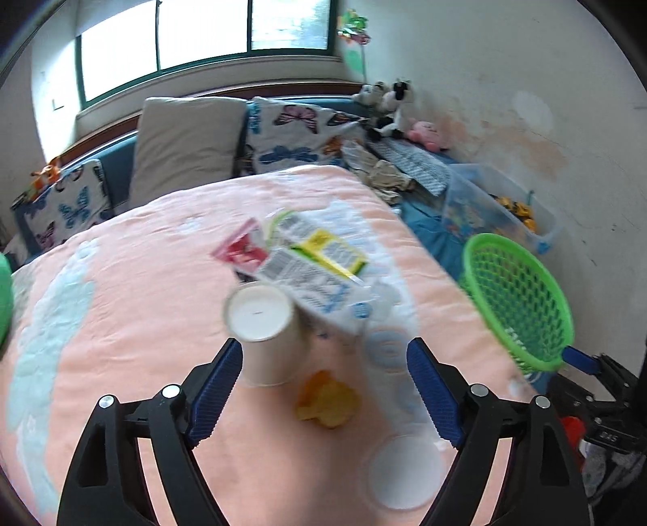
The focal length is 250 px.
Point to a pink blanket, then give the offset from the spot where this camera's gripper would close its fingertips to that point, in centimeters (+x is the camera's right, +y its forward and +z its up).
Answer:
(142, 304), offset (-23.6, 13.2, -0.3)

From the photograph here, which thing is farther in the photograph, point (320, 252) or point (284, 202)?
point (284, 202)

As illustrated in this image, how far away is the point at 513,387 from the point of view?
208 millimetres

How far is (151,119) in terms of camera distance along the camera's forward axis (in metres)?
0.732

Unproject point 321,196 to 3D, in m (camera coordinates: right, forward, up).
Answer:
(-0.002, 0.440, 0.145)

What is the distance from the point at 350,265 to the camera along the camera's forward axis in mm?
247

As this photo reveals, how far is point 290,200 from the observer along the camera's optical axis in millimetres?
424

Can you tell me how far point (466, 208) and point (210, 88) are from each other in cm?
171.9

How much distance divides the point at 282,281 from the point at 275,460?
161 mm

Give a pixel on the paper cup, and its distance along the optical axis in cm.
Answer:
(267, 332), 16.6 cm

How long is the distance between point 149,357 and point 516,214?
100.6 cm

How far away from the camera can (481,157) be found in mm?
858

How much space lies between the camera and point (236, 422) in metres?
0.188

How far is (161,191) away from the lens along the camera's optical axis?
33.25 inches

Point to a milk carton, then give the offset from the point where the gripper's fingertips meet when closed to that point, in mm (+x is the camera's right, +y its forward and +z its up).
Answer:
[311, 279], offset (-9, 87, 31)

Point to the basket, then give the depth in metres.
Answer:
(522, 300), 0.399 metres

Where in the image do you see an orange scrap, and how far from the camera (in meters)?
[326,399], 0.190 meters

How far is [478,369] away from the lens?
227 mm

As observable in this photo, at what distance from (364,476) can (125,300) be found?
0.354 m

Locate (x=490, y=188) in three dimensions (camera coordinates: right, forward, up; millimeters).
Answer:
(729, 855, 376)

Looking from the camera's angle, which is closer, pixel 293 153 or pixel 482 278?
pixel 482 278

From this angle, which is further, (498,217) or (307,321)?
(498,217)
